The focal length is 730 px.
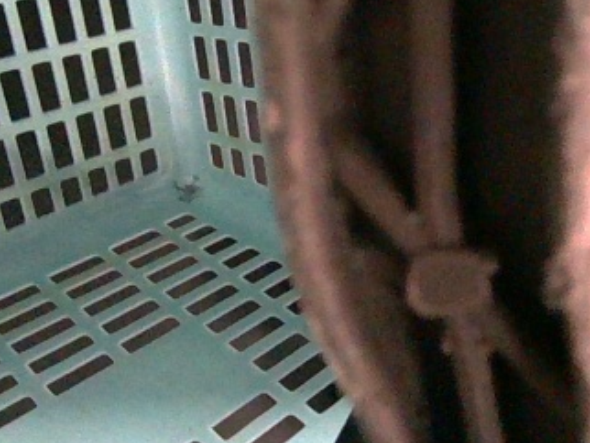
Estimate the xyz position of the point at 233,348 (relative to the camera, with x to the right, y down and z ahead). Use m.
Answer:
(-0.023, 0.049, 0.291)

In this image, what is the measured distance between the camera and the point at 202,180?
36.6 cm

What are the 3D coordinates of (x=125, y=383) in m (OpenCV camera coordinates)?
(-0.061, 0.059, 0.284)

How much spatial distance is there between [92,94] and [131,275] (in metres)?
0.083

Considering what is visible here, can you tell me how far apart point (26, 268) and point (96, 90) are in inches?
3.36

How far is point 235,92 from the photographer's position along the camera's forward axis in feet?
1.075

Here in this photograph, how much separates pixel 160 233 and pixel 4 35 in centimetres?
11.2

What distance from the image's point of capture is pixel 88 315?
1.034 feet

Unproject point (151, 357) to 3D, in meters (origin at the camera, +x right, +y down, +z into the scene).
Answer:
(-0.054, 0.051, 0.292)

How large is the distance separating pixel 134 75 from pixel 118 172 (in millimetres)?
47

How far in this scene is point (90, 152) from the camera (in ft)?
1.148

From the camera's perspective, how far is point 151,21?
341 millimetres

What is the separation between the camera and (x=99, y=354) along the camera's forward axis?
0.973 feet

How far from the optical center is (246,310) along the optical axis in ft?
1.010

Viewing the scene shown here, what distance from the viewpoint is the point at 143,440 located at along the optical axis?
0.264 metres

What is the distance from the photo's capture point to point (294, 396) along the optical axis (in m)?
0.269

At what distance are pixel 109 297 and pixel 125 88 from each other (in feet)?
0.315

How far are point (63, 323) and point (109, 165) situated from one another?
8.1cm
